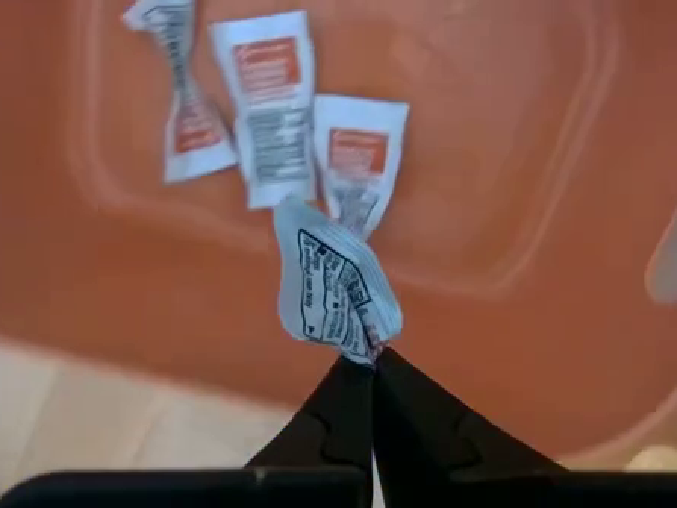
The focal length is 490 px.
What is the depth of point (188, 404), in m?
0.22
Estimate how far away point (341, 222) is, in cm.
17.8
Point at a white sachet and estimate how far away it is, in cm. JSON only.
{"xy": [335, 291], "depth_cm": 10.2}
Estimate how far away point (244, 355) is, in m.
0.14
